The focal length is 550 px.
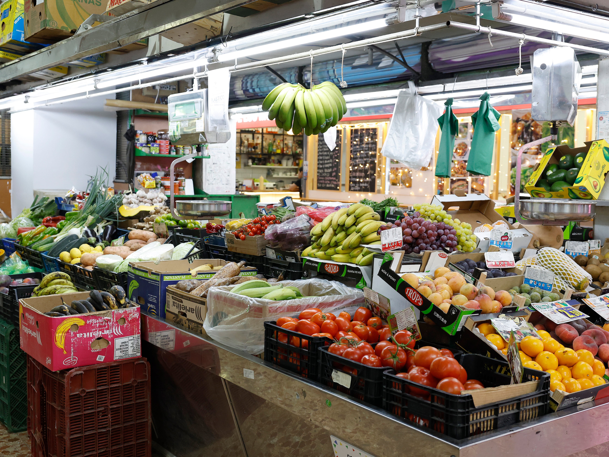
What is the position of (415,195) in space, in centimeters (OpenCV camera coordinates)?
(188, -56, 922)

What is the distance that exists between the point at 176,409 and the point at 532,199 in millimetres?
2364

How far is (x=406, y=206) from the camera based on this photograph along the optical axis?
657cm

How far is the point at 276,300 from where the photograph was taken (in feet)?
8.89

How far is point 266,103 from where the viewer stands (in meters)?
3.99

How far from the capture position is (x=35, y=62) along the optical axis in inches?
208

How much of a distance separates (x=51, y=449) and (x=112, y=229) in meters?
2.94

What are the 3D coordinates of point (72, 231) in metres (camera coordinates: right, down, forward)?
(-2.19, 0.03, 5.21)

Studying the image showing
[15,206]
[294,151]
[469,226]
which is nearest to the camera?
[469,226]

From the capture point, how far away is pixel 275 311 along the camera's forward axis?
99.9 inches

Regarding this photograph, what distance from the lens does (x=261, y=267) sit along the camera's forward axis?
3.58m

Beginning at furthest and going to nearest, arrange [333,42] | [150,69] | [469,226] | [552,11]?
[333,42] → [150,69] → [469,226] → [552,11]

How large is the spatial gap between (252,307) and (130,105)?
6416 mm

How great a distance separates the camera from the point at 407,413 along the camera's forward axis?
5.71 feet

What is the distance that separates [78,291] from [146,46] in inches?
94.0

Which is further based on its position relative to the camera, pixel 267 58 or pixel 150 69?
pixel 267 58

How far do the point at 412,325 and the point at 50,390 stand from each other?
2044 mm

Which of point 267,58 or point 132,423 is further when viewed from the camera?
point 267,58

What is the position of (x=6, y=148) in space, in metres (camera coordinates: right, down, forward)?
(-5.10, -1.37, 9.49)

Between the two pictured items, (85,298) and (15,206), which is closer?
(85,298)

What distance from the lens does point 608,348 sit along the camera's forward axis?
2.14 metres

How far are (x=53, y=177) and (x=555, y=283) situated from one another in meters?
7.97

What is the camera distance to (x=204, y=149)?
8294mm
